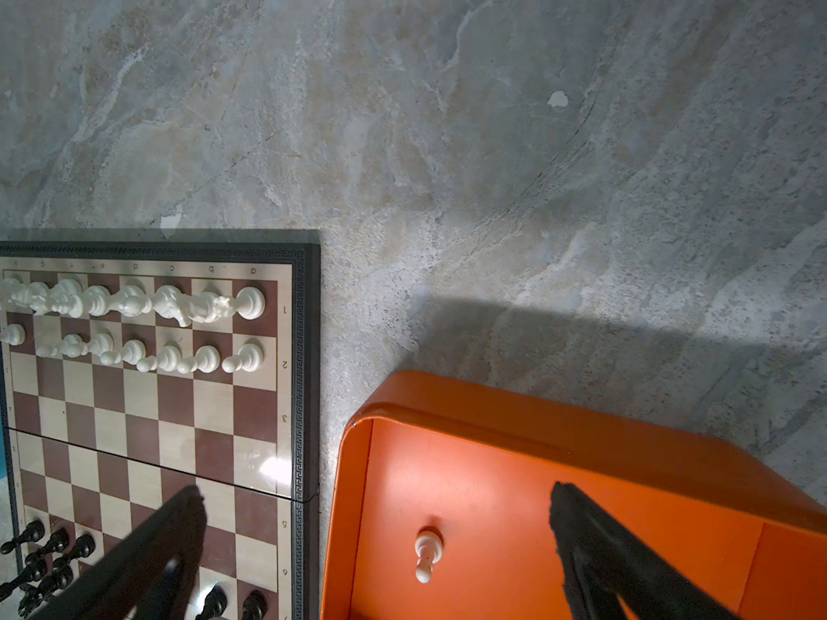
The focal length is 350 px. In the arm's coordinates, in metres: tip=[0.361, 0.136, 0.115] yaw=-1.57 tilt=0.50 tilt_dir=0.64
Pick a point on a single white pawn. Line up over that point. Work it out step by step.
Single white pawn: at (426, 553)
Going straight down, the gripper lands at: (408, 429)
Gap right in the picture: about 0.000 m
Gap up in the picture: about -0.084 m
Picture right, in the arm's axes = (cos(yaw), sin(yaw)) = (cos(-1.57), sin(-1.57)) = (0.001, -1.000)
Picture up, in the arm's axes = (-sin(yaw), cos(yaw)) = (1.000, 0.001)
Move = gap right * picture right + gap up * picture up = 0.000 * (0.001, -1.000) + (-0.084) * (1.000, 0.001) = (-0.084, 0.000) m
Goal = tip + move = (0.361, 0.136) + (-0.084, 0.000) = (0.277, 0.136) m
Length of the move = sqrt((-0.084)^2 + 0.000^2) = 0.084 m
Lined up to begin with (within 0.02 m)? 0.084 >= 0.02, so no
